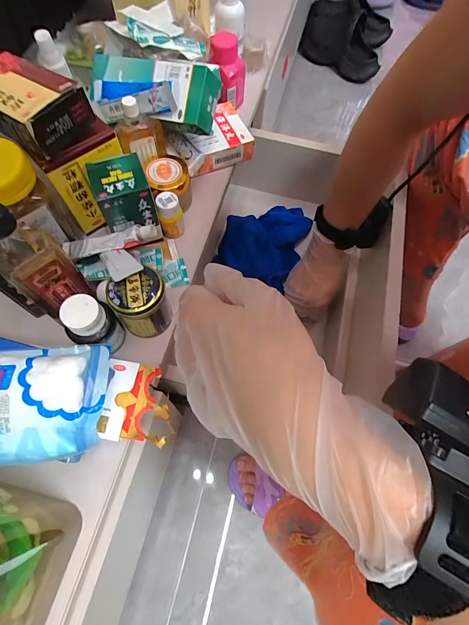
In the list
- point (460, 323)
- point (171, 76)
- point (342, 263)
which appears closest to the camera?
point (171, 76)

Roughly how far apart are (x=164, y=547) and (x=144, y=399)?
1.328 ft

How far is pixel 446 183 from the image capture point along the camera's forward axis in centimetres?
43.6

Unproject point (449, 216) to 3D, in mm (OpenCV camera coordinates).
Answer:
(311, -138, 475)

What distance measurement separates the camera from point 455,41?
251 mm

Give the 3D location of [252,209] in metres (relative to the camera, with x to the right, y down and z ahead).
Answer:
(0.035, -0.207, 0.660)

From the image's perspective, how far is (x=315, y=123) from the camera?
99.7 cm

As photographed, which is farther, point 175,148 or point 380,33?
point 380,33

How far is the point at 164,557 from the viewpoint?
555 mm

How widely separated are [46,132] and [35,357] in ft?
0.620

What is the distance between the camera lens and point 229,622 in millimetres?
520

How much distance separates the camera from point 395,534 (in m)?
0.119

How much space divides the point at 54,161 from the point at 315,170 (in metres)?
0.452

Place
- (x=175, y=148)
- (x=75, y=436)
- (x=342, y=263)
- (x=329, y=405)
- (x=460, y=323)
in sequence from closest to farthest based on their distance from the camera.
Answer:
(x=329, y=405)
(x=75, y=436)
(x=175, y=148)
(x=342, y=263)
(x=460, y=323)

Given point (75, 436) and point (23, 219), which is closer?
point (75, 436)

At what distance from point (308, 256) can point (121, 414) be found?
35.0 centimetres

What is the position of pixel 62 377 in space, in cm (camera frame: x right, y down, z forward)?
(-14.1, 5.4, 27.1)

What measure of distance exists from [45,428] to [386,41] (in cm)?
147.2

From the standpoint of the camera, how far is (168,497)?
59.1 centimetres

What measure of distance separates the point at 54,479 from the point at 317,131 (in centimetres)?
108.2

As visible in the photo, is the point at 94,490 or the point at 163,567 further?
the point at 163,567

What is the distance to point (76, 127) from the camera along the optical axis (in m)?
0.295

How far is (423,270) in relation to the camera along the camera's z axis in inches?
21.58
